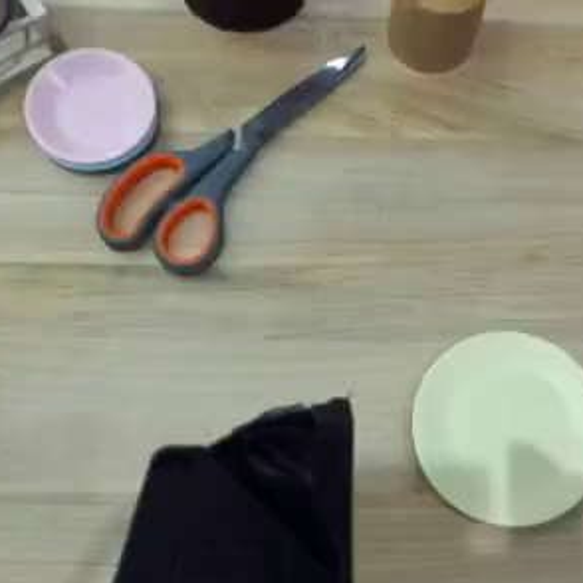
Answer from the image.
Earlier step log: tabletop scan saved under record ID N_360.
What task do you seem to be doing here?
Unclear, perhaps tabletop object handling

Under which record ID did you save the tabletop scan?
N_360

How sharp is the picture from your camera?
The image is somewhat soft and low in detail, though the main objects are still easy to make out.

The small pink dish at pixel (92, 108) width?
Approx. 83 mm.

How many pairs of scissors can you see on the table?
One pair

